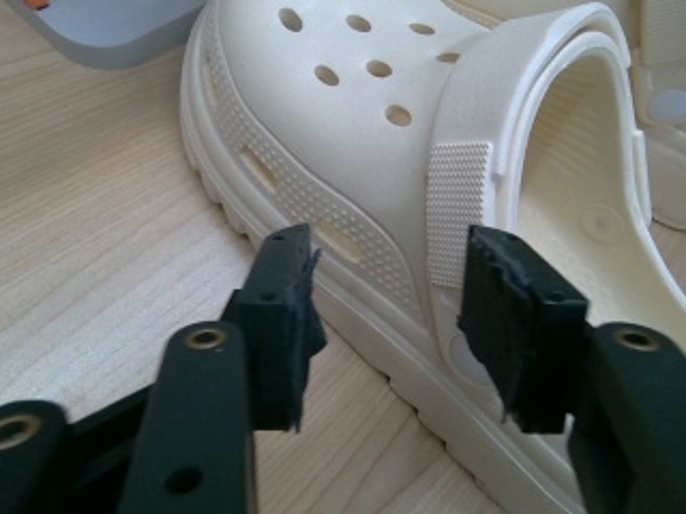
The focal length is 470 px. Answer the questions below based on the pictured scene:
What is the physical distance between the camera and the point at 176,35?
205 millimetres

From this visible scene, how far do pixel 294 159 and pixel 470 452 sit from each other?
0.113 m

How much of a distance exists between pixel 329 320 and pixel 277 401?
0.095 meters

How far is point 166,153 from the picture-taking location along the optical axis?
0.613ft

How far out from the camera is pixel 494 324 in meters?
0.087

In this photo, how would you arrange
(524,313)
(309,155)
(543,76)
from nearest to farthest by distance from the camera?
(524,313) → (543,76) → (309,155)

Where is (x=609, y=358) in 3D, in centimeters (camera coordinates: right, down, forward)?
(3.8, 1.5, 6.7)

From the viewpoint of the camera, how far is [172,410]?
2.27 inches

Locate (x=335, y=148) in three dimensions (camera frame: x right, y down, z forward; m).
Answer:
(-0.002, -0.032, 0.137)

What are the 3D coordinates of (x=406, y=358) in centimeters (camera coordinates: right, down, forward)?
(2.1, 3.3, 15.2)

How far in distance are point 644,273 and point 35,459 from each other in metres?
0.177

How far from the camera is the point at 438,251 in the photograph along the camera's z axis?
120mm

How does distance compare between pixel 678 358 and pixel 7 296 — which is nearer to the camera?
pixel 678 358

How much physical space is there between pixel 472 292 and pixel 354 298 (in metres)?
0.064

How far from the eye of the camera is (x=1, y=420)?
58mm

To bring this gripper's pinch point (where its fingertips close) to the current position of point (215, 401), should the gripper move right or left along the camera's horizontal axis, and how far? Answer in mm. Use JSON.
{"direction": "left", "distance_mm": 26}

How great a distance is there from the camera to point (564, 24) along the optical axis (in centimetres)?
11.7

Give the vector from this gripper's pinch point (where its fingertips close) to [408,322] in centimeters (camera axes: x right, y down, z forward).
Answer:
(1.0, 1.8, 3.2)

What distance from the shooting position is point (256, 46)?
14.7 cm

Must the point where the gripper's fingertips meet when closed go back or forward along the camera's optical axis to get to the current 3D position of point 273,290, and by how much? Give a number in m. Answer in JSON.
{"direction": "back", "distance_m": 0.033}

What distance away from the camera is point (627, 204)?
15.5 centimetres

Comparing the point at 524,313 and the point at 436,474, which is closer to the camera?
the point at 524,313

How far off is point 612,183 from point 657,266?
33 mm

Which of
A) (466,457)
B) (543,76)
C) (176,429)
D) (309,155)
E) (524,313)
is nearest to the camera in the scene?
(176,429)

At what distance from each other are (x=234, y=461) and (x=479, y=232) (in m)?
0.065

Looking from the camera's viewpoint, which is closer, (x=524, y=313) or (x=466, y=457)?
(x=524, y=313)

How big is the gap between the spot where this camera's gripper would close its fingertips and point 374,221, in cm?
2.7
